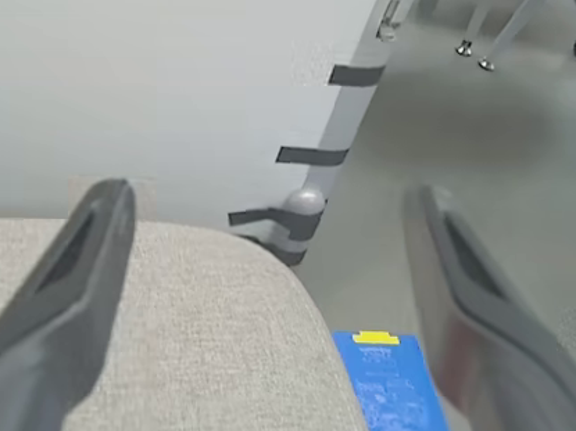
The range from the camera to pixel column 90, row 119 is 0.55 m.
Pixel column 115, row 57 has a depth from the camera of 0.51 m.
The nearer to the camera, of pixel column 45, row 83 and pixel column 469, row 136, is pixel column 45, row 83.
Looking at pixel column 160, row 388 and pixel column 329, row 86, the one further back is pixel column 329, row 86.
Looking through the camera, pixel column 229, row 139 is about 0.60 m away.
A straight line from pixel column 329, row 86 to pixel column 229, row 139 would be 0.10 m long.
